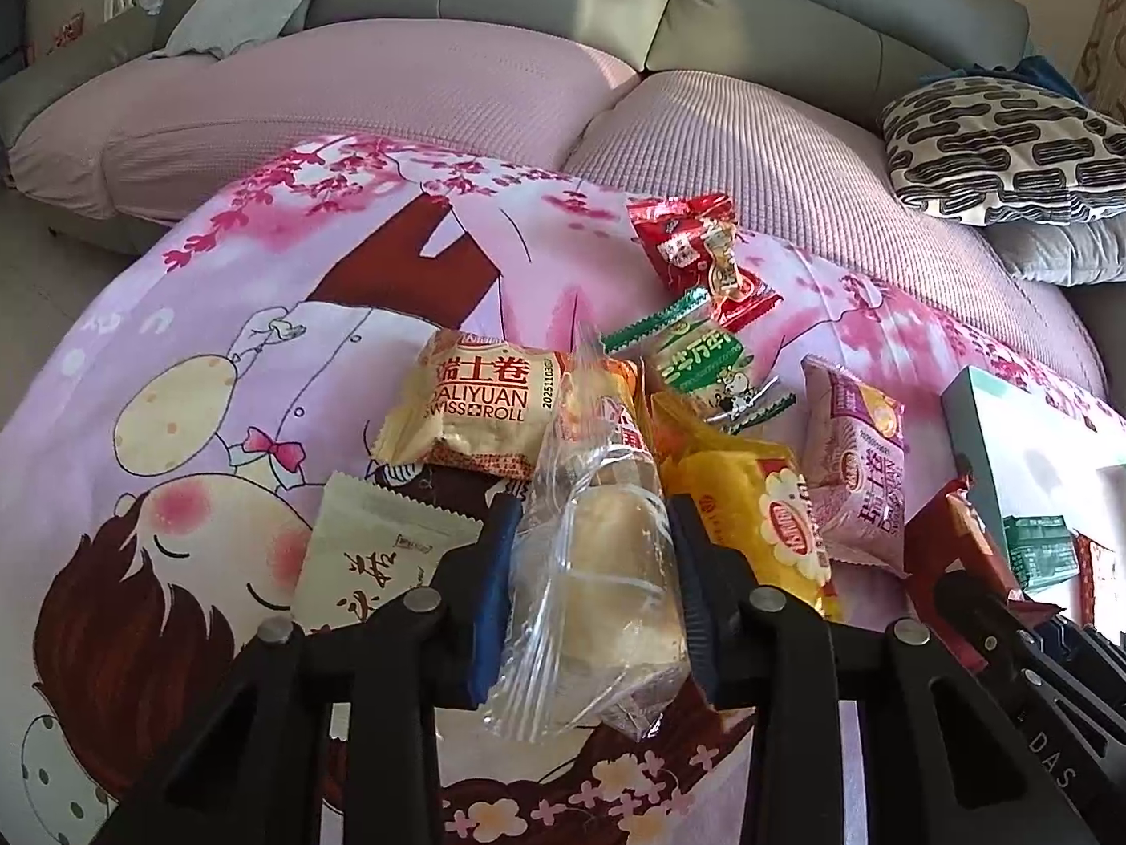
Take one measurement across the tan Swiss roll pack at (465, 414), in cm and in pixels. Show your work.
Physical size: about 4.5 cm
Endpoints: (454, 468), (482, 338)
Apparent size = sqrt((482 - 454)^2 + (468 - 338)^2) = 133 px
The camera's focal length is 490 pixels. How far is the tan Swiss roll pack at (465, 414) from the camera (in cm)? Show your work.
Depth = focal length * physical size / apparent size = 490 * 4.5 / 133 = 16.6 cm
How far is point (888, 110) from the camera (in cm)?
55.3
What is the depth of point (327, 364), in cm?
18.5
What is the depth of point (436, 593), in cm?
7.7
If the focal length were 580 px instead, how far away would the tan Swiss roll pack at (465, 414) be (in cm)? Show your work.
Depth = focal length * physical size / apparent size = 580 * 4.5 / 133 = 19.6 cm
